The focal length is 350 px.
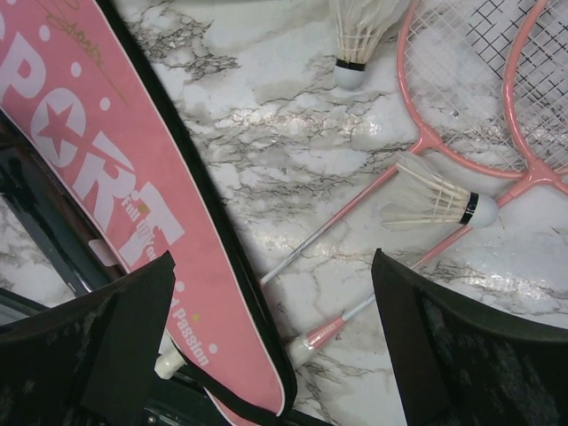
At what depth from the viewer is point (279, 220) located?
0.37 m

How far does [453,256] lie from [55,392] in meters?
0.31

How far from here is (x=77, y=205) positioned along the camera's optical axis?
0.47 meters

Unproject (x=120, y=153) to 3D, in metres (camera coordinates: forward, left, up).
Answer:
(0.425, 0.204, 0.075)

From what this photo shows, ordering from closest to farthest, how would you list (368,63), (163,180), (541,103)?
(541,103), (368,63), (163,180)

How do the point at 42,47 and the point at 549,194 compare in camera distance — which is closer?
the point at 549,194

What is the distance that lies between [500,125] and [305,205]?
0.599ft

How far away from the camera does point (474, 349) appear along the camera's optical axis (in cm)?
6.7

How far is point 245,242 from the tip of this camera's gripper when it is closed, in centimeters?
24.7

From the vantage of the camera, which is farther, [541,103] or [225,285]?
[225,285]

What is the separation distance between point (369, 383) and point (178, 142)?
1.095ft

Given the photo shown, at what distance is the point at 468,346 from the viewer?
0.229 ft

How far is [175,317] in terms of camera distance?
39.7 cm

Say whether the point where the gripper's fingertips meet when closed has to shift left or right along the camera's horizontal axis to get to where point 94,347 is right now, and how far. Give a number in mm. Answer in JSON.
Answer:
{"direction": "left", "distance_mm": 42}

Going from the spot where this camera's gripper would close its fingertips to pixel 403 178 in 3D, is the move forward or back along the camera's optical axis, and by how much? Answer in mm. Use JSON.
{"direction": "forward", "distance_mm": 108}

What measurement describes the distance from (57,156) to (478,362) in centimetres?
53.9

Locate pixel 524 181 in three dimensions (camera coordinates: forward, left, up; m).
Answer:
(0.262, -0.181, 0.025)

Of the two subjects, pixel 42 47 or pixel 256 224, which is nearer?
pixel 256 224

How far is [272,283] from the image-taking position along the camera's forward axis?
0.39m

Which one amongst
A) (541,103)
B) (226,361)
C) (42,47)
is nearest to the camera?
(541,103)

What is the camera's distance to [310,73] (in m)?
0.33

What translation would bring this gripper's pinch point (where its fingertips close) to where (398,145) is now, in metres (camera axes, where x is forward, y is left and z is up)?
(0.161, -0.106, 0.082)

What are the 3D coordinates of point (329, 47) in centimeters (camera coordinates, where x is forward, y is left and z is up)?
(31.9, -4.0, 15.4)

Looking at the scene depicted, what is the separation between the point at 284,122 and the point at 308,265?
0.15m

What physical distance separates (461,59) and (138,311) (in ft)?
0.97

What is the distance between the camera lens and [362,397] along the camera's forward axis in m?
0.37

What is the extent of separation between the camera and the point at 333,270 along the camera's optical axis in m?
0.36
